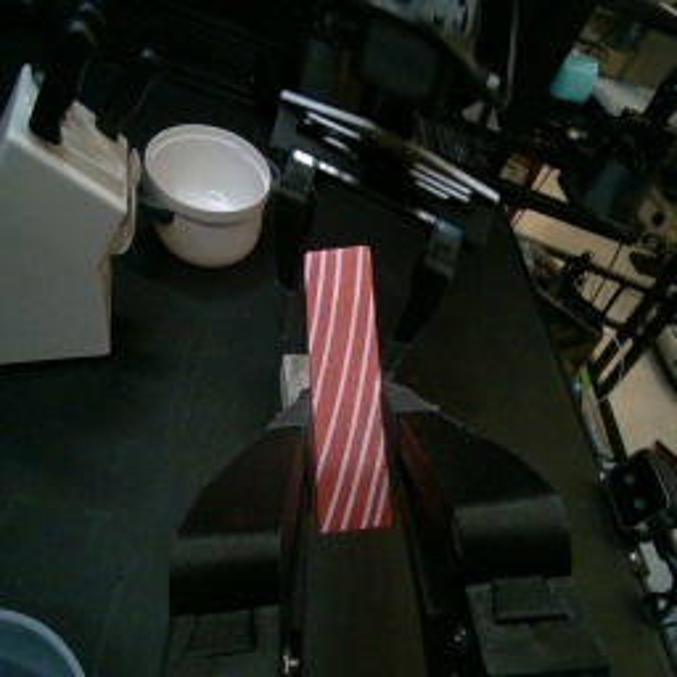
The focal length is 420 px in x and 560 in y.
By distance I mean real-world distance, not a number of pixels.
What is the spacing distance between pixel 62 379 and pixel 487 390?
0.435 m

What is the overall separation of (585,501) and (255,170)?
0.477 meters

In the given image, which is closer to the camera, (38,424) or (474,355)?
(38,424)

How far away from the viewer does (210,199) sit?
528 mm

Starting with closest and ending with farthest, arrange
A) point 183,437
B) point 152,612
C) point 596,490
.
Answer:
point 152,612 → point 183,437 → point 596,490

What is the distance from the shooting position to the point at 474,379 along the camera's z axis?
0.492 meters

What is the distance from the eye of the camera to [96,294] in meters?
0.334

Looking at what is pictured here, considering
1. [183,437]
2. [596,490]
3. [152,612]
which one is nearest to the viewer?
[152,612]

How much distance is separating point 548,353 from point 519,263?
14.8cm

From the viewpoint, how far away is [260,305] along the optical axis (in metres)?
0.461

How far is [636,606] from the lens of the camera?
39.0 centimetres

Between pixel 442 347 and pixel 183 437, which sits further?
pixel 442 347

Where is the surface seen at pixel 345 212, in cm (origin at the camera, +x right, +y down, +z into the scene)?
(0.8, -14.0, 60.0)

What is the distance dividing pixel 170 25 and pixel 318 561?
76.6 centimetres

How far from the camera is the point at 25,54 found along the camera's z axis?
23.26 inches

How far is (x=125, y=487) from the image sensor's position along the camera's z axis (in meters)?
0.319

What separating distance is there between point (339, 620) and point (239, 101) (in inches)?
24.53

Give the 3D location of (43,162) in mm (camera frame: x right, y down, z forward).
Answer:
(-195, -89, 270)

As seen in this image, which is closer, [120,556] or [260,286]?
[120,556]

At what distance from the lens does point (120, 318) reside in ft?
1.316

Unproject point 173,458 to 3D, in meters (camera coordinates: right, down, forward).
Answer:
(-0.138, 0.073, 0.342)

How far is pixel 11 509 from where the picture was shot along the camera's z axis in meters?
0.291

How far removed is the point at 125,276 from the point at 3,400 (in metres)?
0.141
